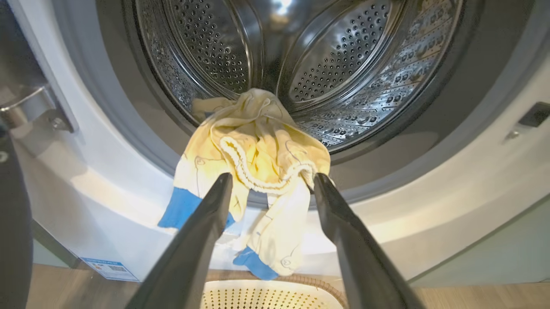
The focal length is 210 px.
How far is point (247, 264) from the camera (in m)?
0.288
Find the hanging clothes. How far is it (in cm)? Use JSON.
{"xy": [258, 146], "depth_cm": 24.4}
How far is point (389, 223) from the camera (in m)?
0.274
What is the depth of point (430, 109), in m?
0.216
